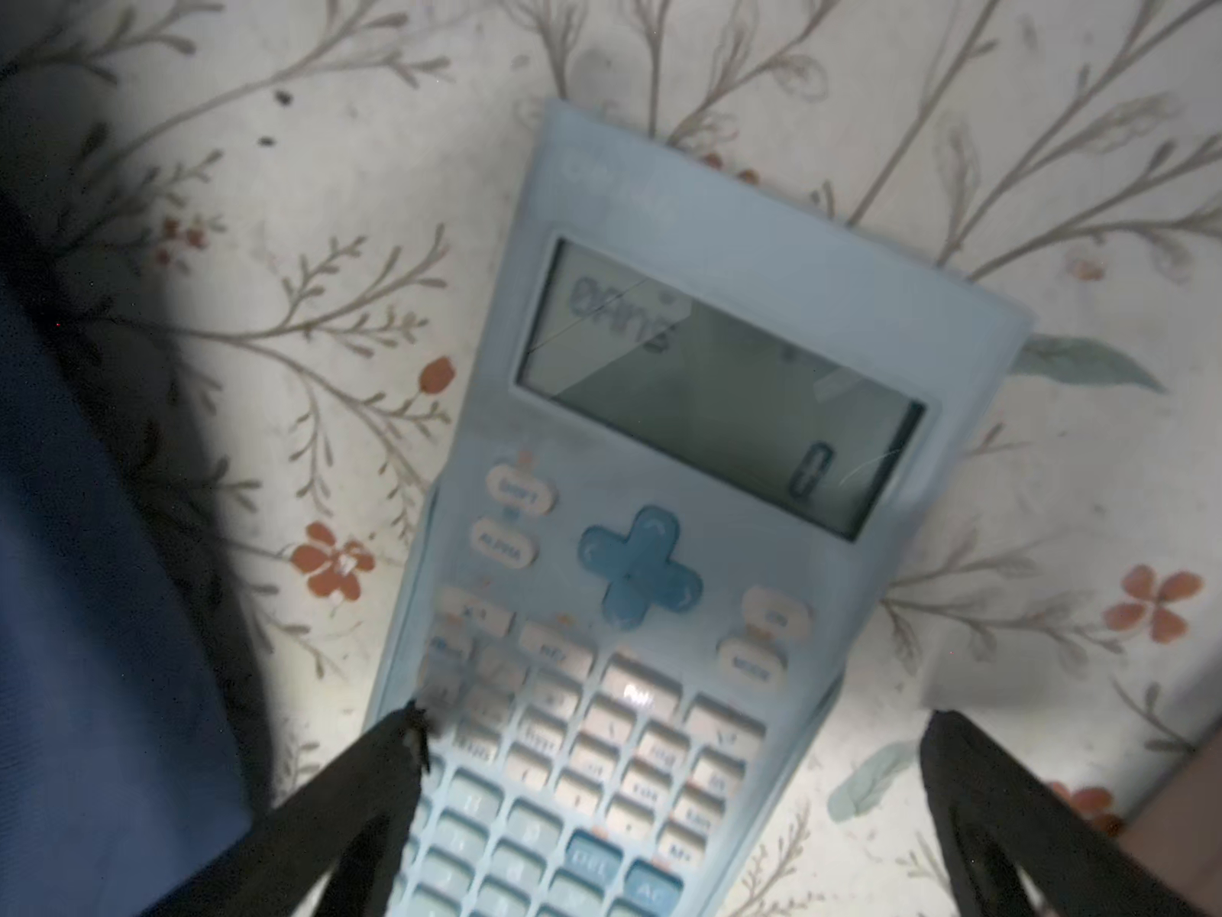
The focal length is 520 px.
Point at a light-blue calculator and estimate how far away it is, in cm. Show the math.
Pixel: (684, 477)
Opposite edges: (434, 490), (844, 669)
Apparent span = √((844 − 434)² + (669 − 490)²) = 447 px
Actual span ≈ 7.6 cm
Distance from the camera = focal length × actual span / apparent span = 520 × 7.6 / 447 = 8.8 cm
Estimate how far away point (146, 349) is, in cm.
11.0
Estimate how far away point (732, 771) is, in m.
0.093
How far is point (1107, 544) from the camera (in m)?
0.091
